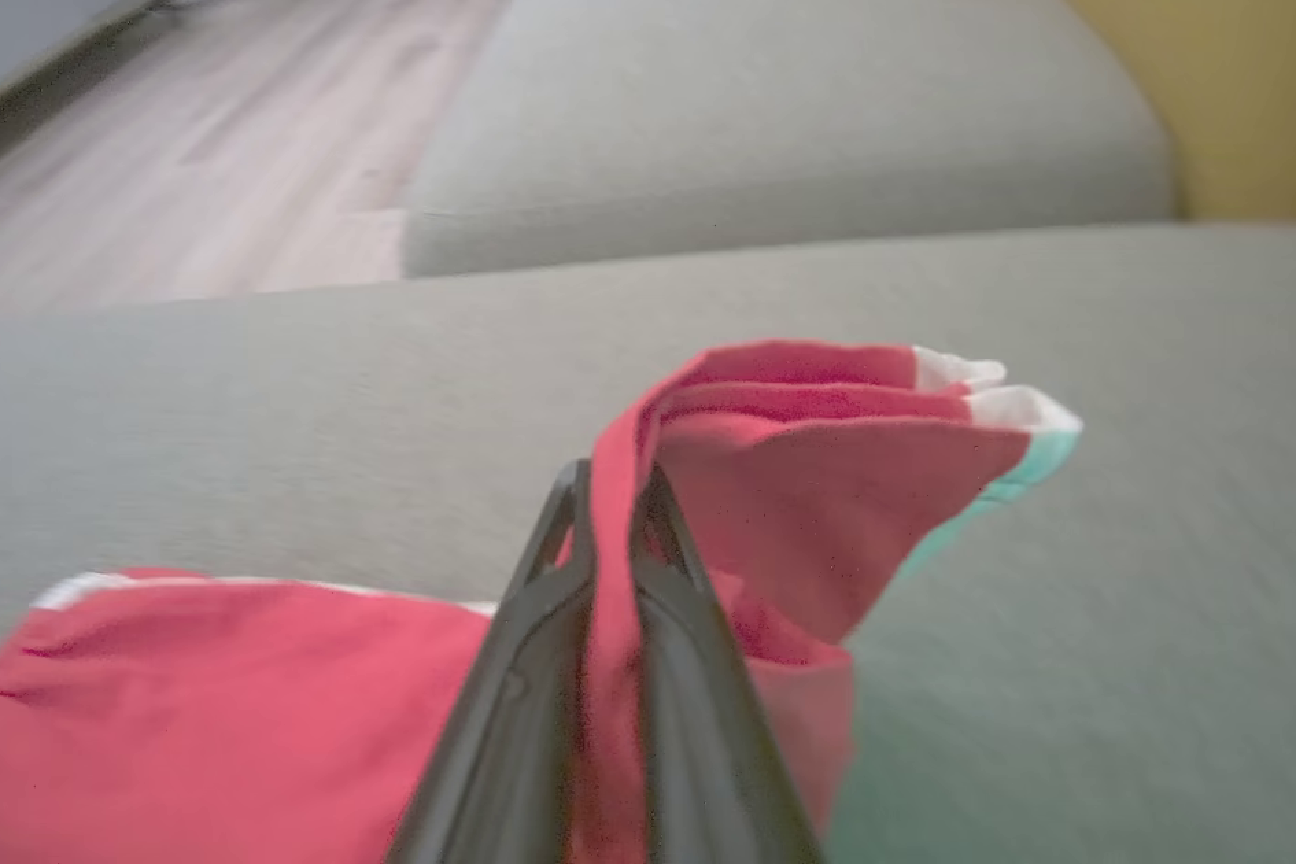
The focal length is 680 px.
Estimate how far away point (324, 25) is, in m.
2.120
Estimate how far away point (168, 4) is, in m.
2.568
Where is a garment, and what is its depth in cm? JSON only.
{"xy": [194, 722], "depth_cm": 16.6}
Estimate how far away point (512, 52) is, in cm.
61.5
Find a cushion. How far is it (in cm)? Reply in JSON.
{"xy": [792, 66], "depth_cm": 48.7}
